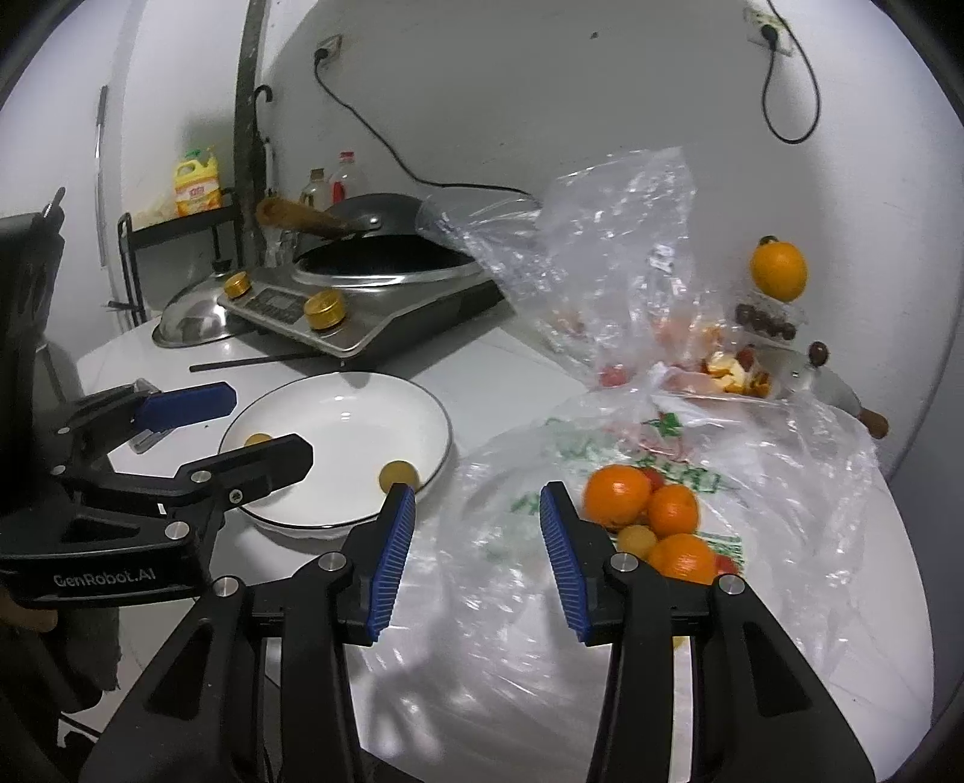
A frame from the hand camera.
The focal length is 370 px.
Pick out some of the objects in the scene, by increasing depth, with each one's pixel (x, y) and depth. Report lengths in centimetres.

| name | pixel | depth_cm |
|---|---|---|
| orange fruit | [688, 558] | 16.0 |
| orange fruit | [638, 541] | 19.4 |
| orange fruit | [672, 509] | 20.0 |
| orange fruit | [616, 497] | 20.9 |
| white plate | [355, 424] | 30.4 |
| clear plastic bag | [603, 270] | 35.3 |
| silver induction cooker | [399, 288] | 38.9 |
| metal pot lid | [194, 316] | 49.0 |
| yellow plastic bottle | [196, 181] | 69.0 |

